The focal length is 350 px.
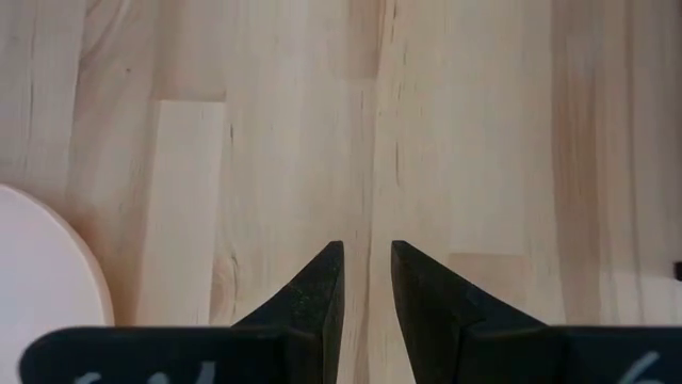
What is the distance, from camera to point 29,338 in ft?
0.628

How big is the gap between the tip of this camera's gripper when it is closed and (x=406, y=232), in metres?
0.101

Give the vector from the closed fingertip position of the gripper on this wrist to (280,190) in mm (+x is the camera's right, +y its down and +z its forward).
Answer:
(-46, -21, 97)

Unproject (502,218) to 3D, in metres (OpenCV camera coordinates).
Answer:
(0.098, 0.014, 0.208)

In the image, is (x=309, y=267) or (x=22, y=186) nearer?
(x=309, y=267)

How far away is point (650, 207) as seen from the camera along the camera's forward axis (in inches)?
8.25

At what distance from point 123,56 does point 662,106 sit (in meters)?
0.338

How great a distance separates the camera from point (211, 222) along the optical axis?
0.203 metres

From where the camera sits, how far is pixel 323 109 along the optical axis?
0.692 ft

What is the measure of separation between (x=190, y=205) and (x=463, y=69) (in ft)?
0.610

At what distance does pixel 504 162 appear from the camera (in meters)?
0.210

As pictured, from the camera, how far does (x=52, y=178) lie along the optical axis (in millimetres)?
204

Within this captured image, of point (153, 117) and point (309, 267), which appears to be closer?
point (309, 267)

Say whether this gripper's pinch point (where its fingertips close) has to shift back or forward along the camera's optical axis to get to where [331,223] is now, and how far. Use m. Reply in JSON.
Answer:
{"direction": "forward", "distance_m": 0.096}

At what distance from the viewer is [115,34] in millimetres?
213

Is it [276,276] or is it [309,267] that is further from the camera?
[276,276]

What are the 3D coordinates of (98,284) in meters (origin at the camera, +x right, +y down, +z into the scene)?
(-0.133, 0.049, 0.188)

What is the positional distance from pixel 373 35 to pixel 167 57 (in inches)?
5.06

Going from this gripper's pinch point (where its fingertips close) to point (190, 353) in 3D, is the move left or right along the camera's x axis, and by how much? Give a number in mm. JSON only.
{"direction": "left", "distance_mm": 26}

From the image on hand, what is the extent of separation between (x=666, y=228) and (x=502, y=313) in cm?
22.4

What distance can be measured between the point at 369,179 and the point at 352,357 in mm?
104

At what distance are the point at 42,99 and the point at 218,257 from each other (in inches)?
5.75

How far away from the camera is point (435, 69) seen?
0.704ft

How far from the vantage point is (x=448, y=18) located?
0.218 m

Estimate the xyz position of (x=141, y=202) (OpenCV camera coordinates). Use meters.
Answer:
(-0.118, 0.005, 0.204)
